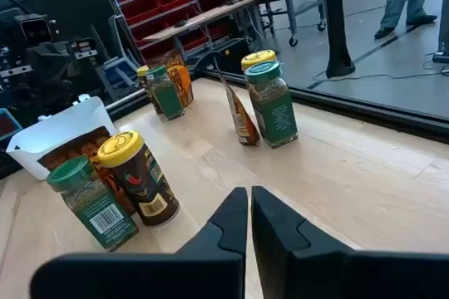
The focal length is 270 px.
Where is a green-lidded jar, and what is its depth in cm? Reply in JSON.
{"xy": [73, 181], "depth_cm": 26.1}
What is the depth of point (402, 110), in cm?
32.0
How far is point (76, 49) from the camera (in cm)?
51.9
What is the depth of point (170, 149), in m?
0.469
